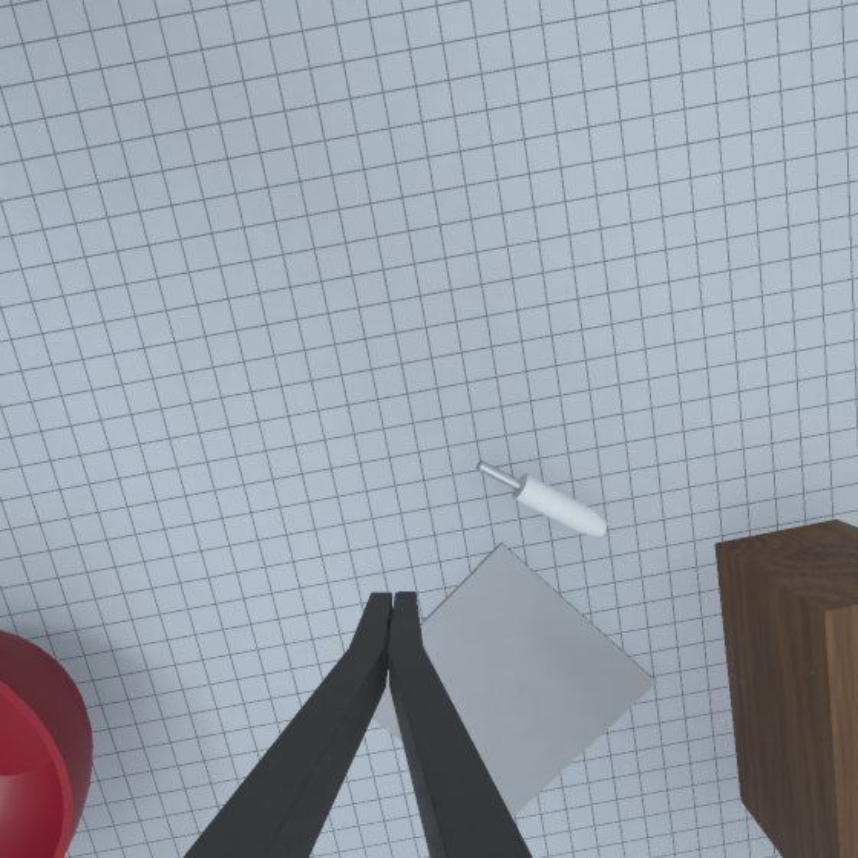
Q1. Relative to the gripper, where exactly is the tile located at (x=523, y=674): left/right, above/below, ahead/behind?
A1. For the jaws to reach the tile located at (x=523, y=674), they need to travel 0.048m right, 0.066m down and 0.061m forward.

Q2. how far ahead of the gripper tips is the block located at (x=795, y=682) along its axis
A2. Measured along the approach axis, the fingertips are short of the block located at (x=795, y=682) by 0.028m.

Q3. Euclidean distance, fingertips → the spot at pixel (x=665, y=184)?
A3. The distance separating the spot at pixel (x=665, y=184) from the fingertips is 0.169m.

Q4. Tell me the end-effector-frame translation to the plug.
A4. Reaching the plug means the fingers travel 0.054m right, 0.011m up and 0.053m forward.

Q5. What left-right and up-down translation of the end effector aligns it with the block located at (x=795, y=682), leaving depth alone?
A5. Aligning the claw with the block located at (x=795, y=682) in the end effector's frame takes 0.132m right and 0.044m down.

Q6. Relative to the gripper's current aim, how far over and up or down is the spot at pixel (x=316, y=370)?
A6. For the TCP to aim directly at the spot at pixel (x=316, y=370), the required in-plane correction is 0.032m left and 0.059m up.

Q7. What is the fingertip distance to the spot at pixel (x=354, y=363)?
A7. The spot at pixel (x=354, y=363) lies roughly 0.090m from the fingertips.

